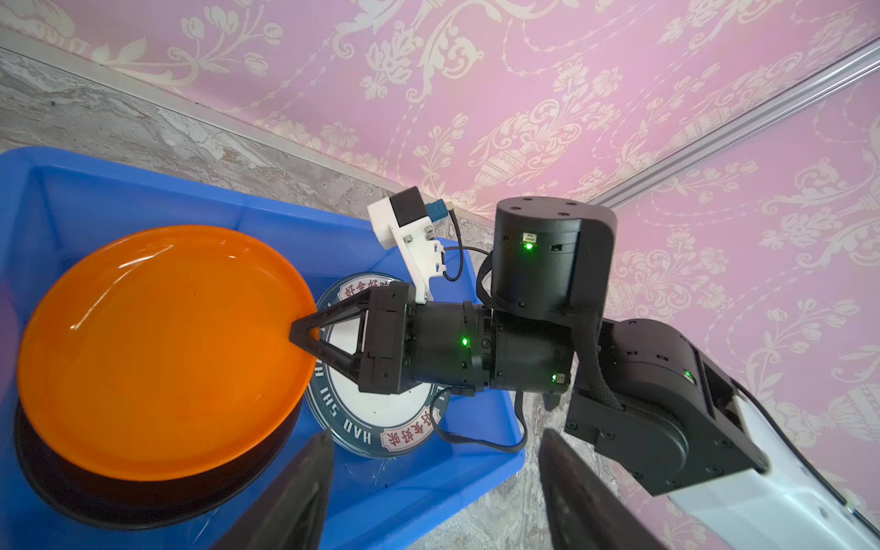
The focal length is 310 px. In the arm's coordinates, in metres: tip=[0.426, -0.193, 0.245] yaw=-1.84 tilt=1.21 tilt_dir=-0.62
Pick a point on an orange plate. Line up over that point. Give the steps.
Orange plate: at (163, 373)
Going straight down, the gripper lands at: (245, 477)
Offset right in the picture ≈ -0.066 m
Offset up in the picture ≈ 0.049 m
Picture right, in the arm's axes = (cos(yaw), sin(yaw)) = (cos(-1.84), sin(-1.84)) = (-0.266, -0.964)
Picture up, in the arm's axes = (-sin(yaw), cos(yaw)) = (0.964, -0.266)
Move = offset right · picture right + offset up · picture up = -0.066 · (-0.266, -0.964) + 0.049 · (0.964, -0.266) = (0.065, 0.051) m
New position = tip + move = (0.426, -0.193) + (0.065, 0.051) = (0.491, -0.142) m
Distance to move = √(0.065² + 0.051²) = 0.083 m
Lined up to begin with (within 0.02 m)? 0.083 ≥ 0.02, so no
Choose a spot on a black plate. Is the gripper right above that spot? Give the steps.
Black plate: at (108, 503)
Going straight down, the gripper lands at: (245, 477)
Offset right in the picture ≈ -0.064 m
Offset up in the picture ≈ -0.012 m
Picture right, in the arm's axes = (cos(yaw), sin(yaw)) = (cos(-1.84), sin(-1.84)) = (-0.266, -0.964)
Picture up, in the arm's axes = (-sin(yaw), cos(yaw)) = (0.964, -0.266)
Move = offset right · picture right + offset up · picture up = -0.064 · (-0.266, -0.964) + (-0.012) · (0.964, -0.266) = (0.005, 0.065) m
New position = tip + move = (0.426, -0.193) + (0.005, 0.065) = (0.431, -0.128) m
Distance to move = √(0.005² + 0.065²) = 0.065 m
Lined up (within 0.02 m)? 0.065 ≥ 0.02, so no
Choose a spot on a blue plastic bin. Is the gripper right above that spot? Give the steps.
Blue plastic bin: at (74, 201)
Going straight down, the gripper lands at: (245, 477)
Offset right in the picture ≈ -0.143 m
Offset up in the picture ≈ 0.126 m
Picture right, in the arm's axes = (cos(yaw), sin(yaw)) = (cos(-1.84), sin(-1.84)) = (-0.266, -0.964)
Picture up, in the arm's axes = (-sin(yaw), cos(yaw)) = (0.964, -0.266)
Move = offset right · picture right + offset up · picture up = -0.143 · (-0.266, -0.964) + 0.126 · (0.964, -0.266) = (0.160, 0.104) m
New position = tip + move = (0.426, -0.193) + (0.160, 0.104) = (0.586, -0.089) m
Distance to move = √(0.160² + 0.104²) = 0.191 m
Lined up (within 0.02 m)? 0.191 ≥ 0.02, so no
